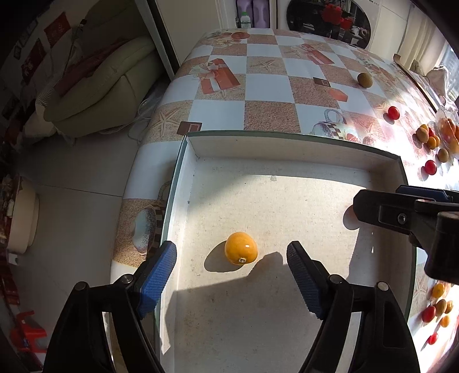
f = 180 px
- 5cm wide hole, the orange fruit near [240, 248] pass or not
Write 1 for yes and 0 for no.
= 1
- What's the straight distance from the shallow white box near [287, 146] over to the beige sofa near [100, 86]? (Unit: centimetres)
= 91.4
- Distance from camera: which is greater, the shallow white box near [287, 146] or the orange fruit near [240, 248]?
= shallow white box
